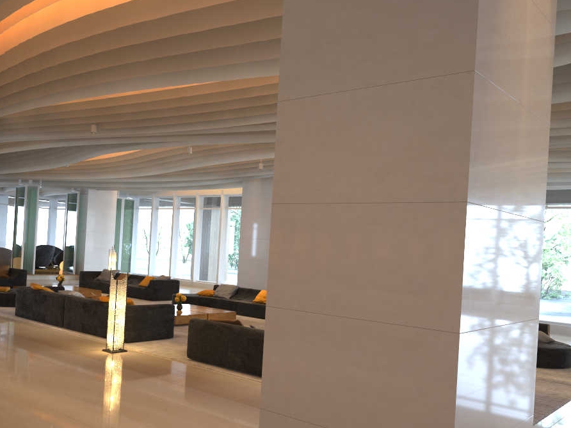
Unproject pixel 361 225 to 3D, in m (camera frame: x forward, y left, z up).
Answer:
(3.04, -0.41, -0.06)

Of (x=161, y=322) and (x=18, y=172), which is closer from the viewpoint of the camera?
(x=161, y=322)

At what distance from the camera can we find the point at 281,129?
348 cm

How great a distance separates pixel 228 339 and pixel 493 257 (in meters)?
4.87

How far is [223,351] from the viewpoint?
23.9 feet

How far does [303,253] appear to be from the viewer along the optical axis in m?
3.29

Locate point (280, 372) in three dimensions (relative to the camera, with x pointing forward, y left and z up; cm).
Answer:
(332, 3, -94)

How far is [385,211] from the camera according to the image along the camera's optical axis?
9.69 feet

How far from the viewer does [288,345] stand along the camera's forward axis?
330cm

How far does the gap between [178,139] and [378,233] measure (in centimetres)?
828

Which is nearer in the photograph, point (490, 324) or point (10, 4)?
point (490, 324)

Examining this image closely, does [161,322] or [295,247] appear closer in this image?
[295,247]

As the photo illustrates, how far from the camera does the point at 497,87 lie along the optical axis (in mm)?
2928

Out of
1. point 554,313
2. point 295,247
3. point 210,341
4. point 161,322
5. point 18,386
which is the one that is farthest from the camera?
point 554,313

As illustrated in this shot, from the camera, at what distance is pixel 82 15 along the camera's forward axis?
20.3ft

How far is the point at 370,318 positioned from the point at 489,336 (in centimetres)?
63

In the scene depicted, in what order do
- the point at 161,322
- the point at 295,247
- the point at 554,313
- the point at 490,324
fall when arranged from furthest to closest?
the point at 554,313, the point at 161,322, the point at 295,247, the point at 490,324

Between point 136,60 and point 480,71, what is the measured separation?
4900mm

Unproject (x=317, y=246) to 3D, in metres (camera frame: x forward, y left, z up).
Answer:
(3.23, -0.18, -0.19)

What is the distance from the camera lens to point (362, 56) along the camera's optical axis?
3.14m

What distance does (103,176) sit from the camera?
18.1 m

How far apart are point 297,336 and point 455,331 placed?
978 millimetres

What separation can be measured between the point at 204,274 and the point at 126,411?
16341 millimetres
